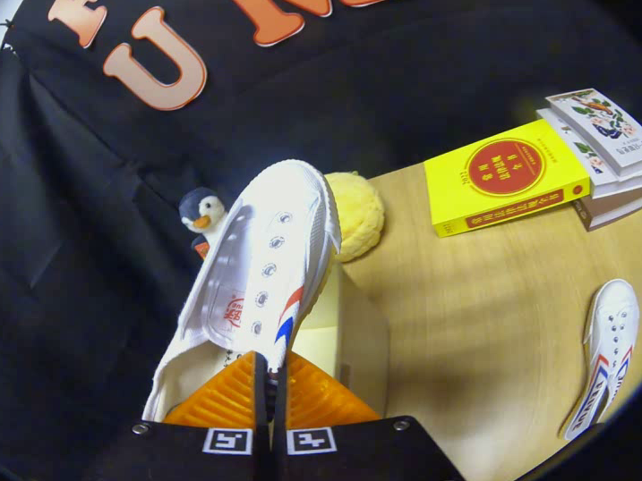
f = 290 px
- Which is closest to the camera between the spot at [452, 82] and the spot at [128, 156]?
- the spot at [452, 82]
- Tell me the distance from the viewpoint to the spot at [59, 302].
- approx. 672 millimeters
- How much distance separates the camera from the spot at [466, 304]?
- approx. 360 millimeters
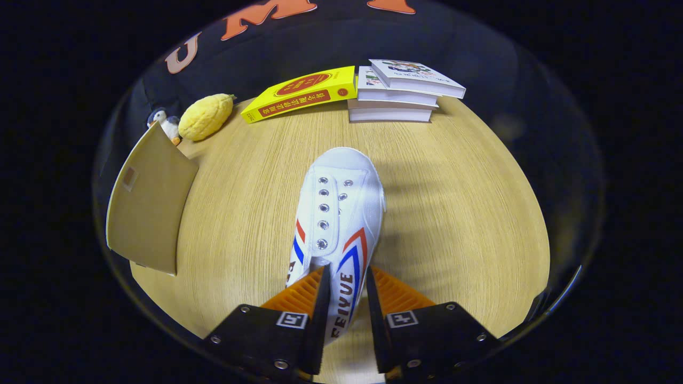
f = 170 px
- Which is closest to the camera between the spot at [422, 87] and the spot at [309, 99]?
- the spot at [422, 87]
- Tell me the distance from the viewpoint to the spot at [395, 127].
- approx. 291 millimeters
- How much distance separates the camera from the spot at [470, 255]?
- approx. 153 millimeters
